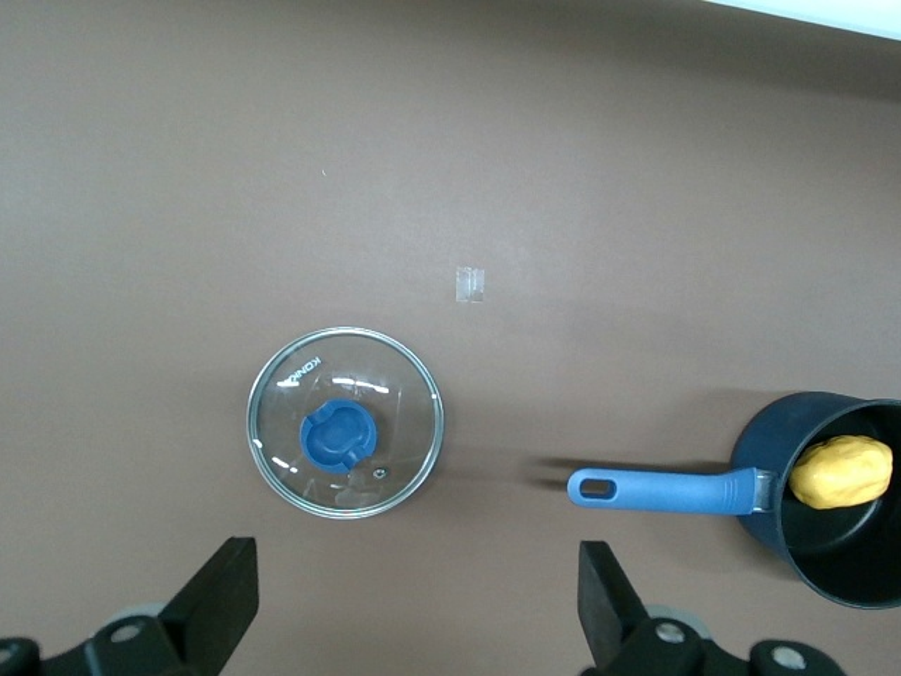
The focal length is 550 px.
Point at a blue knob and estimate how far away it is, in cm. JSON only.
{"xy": [339, 435], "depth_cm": 43.7}
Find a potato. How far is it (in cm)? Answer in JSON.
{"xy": [846, 471], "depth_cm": 45.2}
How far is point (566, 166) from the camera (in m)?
0.480
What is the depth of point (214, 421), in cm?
47.9
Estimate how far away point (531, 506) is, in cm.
49.8
